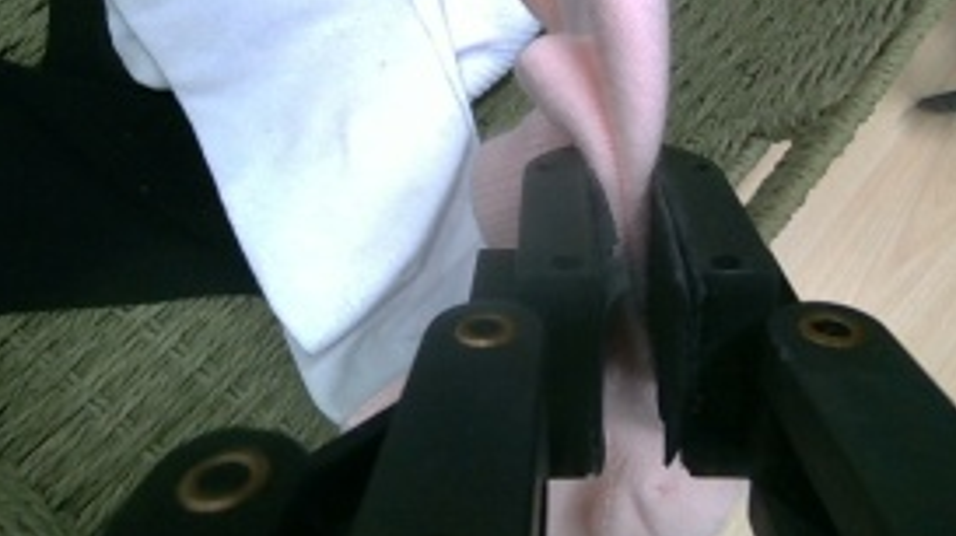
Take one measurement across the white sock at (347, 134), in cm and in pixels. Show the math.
Real size ≈ 8.0 cm
Edge pixels: (225, 200), (451, 80)
Apparent size = sqrt((451 - 225)^2 + (200 - 80)^2) = 256 px
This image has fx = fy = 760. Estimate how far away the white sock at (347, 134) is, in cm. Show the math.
Distance = focal length * real size / apparent size = 760 * 8.0 / 256 = 23.8 cm
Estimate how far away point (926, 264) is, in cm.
34.9
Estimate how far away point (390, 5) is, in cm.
25.1
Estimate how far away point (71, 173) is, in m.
0.228
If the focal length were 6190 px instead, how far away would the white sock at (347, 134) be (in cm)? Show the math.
Distance = focal length * real size / apparent size = 6190 * 8.0 / 256 = 193.4 cm
